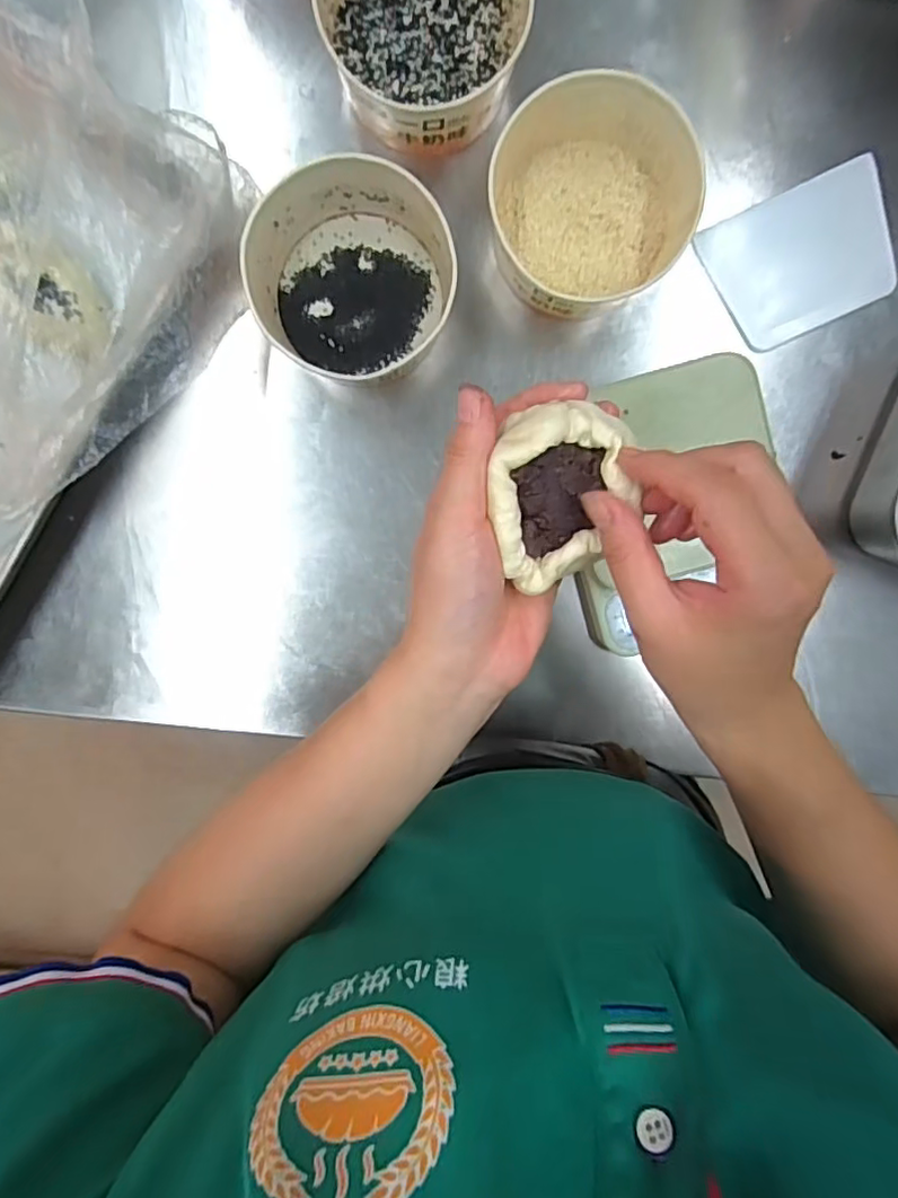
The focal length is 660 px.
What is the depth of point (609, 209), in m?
0.40
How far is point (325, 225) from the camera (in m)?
0.41
